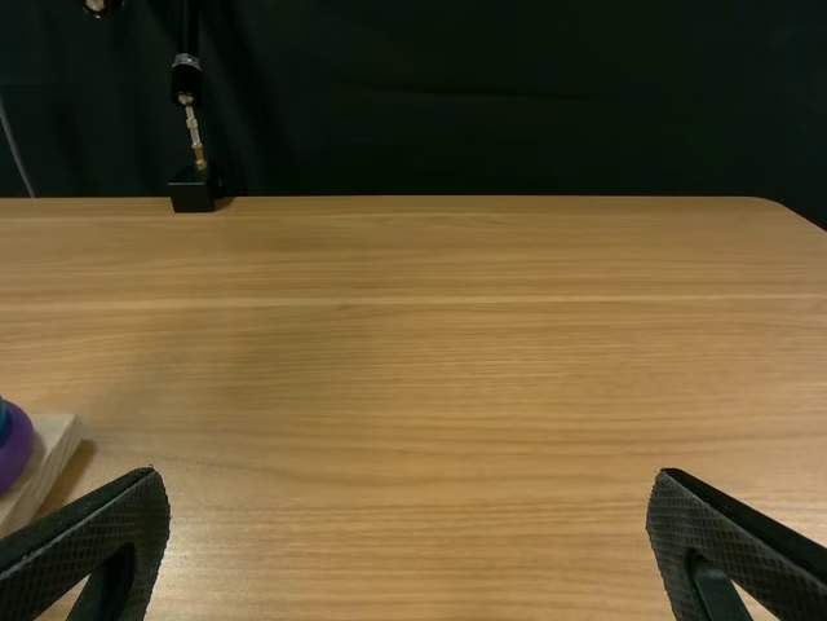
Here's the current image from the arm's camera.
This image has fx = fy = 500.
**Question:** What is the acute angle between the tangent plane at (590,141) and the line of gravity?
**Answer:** around 2°

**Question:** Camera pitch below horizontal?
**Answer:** around 35°

